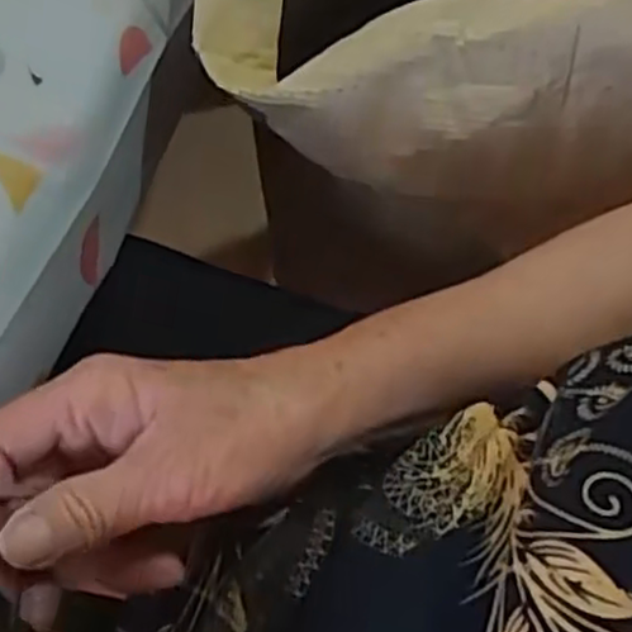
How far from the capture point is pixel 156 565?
289mm

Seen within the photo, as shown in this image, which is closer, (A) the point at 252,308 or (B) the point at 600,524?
(B) the point at 600,524

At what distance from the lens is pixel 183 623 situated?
12.21 inches

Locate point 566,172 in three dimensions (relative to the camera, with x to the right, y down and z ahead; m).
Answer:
(0.121, -0.071, 0.453)

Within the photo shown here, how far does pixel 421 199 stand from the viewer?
468 millimetres

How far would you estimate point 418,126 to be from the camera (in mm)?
444

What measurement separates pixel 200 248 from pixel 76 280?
24.28 inches

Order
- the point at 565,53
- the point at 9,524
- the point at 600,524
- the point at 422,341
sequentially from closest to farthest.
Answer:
1. the point at 600,524
2. the point at 9,524
3. the point at 422,341
4. the point at 565,53

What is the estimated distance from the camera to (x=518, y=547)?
235 mm

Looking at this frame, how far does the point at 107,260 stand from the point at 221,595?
0.240 metres

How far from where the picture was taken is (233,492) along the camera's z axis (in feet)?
0.921

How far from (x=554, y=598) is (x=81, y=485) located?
13.7 cm

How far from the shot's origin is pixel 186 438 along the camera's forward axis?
277 mm

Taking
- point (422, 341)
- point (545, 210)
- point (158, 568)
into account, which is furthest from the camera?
point (545, 210)

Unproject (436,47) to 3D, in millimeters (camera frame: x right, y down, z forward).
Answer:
(57, -129, 431)

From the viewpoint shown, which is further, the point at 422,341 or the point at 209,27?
the point at 209,27

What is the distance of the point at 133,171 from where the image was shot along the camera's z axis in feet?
1.621

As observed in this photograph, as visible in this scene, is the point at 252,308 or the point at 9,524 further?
the point at 252,308

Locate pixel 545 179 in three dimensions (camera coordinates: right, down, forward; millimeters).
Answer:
(111, -68, 455)

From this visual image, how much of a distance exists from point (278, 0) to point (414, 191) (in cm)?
13.5

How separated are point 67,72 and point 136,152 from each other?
2.70 inches

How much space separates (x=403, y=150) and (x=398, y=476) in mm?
211

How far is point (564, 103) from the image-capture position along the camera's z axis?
433mm
